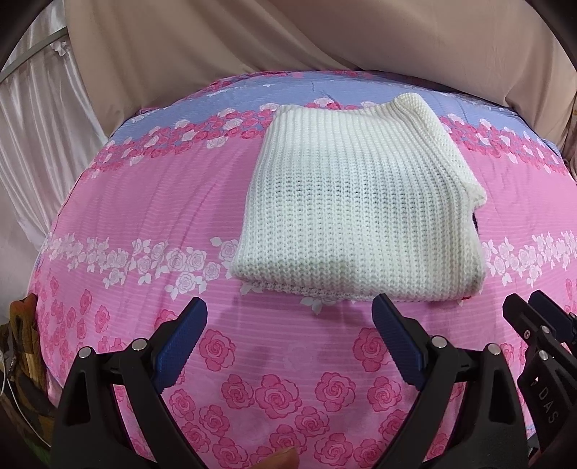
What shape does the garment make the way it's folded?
Roughly rectangular
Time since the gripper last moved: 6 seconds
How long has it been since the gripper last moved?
It has been 6 seconds since the gripper last moved.
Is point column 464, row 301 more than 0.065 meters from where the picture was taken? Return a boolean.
true
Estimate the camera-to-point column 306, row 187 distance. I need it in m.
0.176
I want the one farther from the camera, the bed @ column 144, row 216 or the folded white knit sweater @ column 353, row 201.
bed
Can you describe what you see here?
A white knitted garment lies folded on a pink bedspread patterned with roses and white flowers. Black gripper fingers reach in from the bottom and the right side. Pale beige fabric hangs along the far edge.
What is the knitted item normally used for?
It is normally worn to keep warm.
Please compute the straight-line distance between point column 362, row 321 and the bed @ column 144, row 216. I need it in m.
0.304
